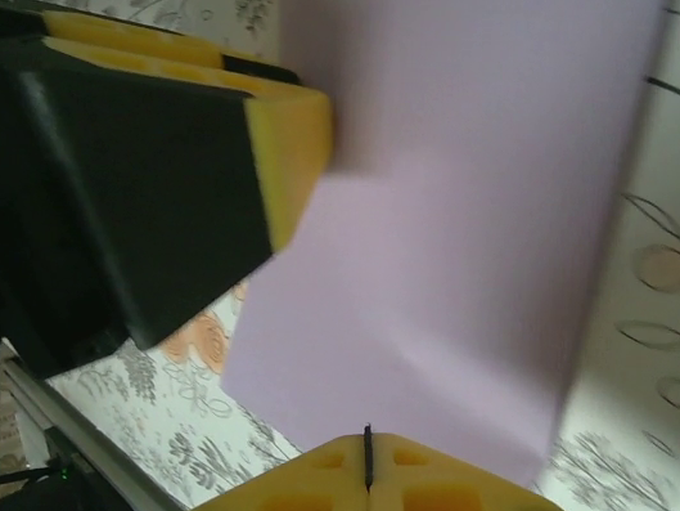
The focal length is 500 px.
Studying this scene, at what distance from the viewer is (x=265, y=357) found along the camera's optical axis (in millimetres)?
183

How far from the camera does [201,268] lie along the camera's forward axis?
0.340 ft

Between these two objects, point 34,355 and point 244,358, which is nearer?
point 34,355

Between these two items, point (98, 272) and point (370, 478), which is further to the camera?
point (98, 272)

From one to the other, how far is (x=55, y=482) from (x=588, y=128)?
47.7 cm

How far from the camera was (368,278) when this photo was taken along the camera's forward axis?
0.137 m

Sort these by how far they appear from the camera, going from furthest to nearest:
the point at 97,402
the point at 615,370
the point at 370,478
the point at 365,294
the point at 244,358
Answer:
the point at 97,402 → the point at 244,358 → the point at 365,294 → the point at 615,370 → the point at 370,478

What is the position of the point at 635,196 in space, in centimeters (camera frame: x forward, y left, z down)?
(8.4, -5.1, -1.0)

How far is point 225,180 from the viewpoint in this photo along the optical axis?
0.319ft

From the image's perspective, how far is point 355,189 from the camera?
0.133 metres

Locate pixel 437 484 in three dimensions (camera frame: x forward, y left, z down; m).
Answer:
(0.069, -0.014, 0.032)

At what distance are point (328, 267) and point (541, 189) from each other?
69 millimetres

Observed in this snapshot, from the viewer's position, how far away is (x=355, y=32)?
0.401ft

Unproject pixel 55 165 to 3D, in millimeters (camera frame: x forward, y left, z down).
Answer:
(82, 46, -14)

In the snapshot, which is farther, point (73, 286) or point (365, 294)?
point (365, 294)

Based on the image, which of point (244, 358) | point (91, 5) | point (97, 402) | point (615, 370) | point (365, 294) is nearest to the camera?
point (615, 370)

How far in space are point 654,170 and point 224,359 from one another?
171 mm

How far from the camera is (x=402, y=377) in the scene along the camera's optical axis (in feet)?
0.442

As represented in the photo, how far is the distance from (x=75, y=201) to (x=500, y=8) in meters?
0.085

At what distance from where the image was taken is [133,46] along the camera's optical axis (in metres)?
0.122

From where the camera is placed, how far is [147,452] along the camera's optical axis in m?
0.309

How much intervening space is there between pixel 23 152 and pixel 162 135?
0.070 feet

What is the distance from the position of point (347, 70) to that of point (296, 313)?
0.253 feet
